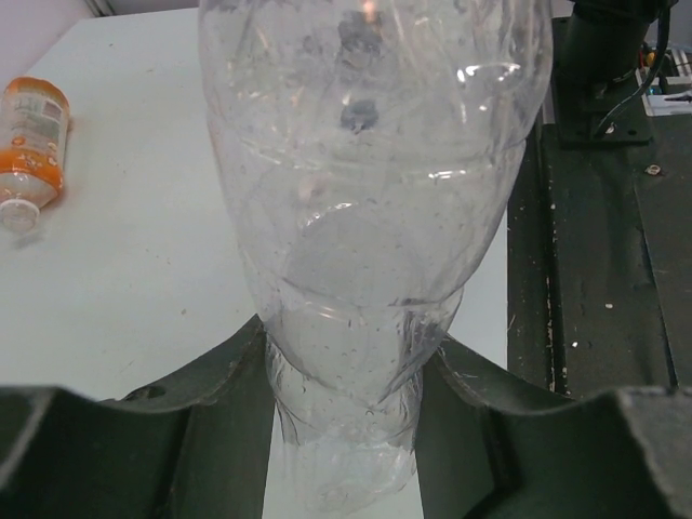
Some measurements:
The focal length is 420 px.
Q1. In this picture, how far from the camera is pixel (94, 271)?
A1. Approx. 383 millimetres.

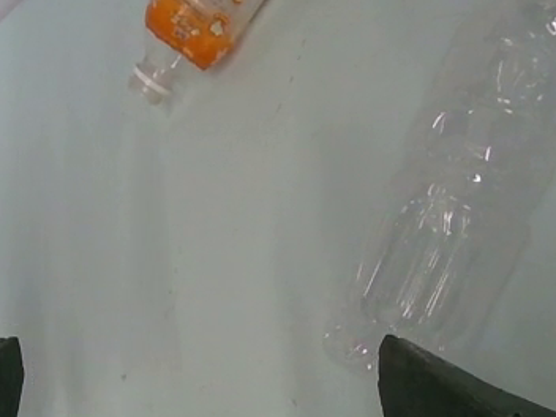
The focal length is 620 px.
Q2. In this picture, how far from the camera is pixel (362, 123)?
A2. Approx. 370 millimetres.

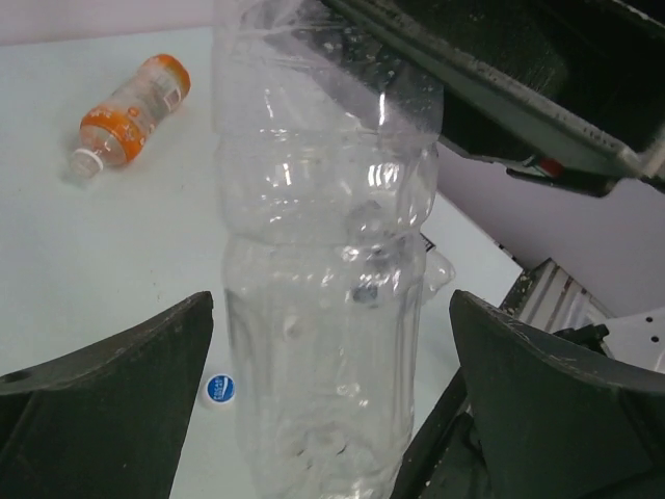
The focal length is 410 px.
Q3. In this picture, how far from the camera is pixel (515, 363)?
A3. Approx. 96 millimetres.

